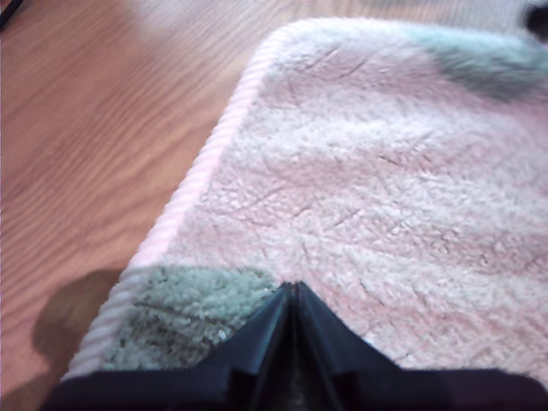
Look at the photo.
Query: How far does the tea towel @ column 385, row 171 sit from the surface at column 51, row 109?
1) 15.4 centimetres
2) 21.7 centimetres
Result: 1
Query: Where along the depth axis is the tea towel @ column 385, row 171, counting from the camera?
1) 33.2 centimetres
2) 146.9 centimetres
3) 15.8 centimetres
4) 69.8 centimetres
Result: 3
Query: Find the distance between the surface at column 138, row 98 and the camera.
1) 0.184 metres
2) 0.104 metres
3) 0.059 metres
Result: 1
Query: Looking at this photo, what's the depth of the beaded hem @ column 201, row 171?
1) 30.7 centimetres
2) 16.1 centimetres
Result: 2
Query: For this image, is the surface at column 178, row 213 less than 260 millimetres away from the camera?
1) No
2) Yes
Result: 2
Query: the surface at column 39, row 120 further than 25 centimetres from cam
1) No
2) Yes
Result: 1
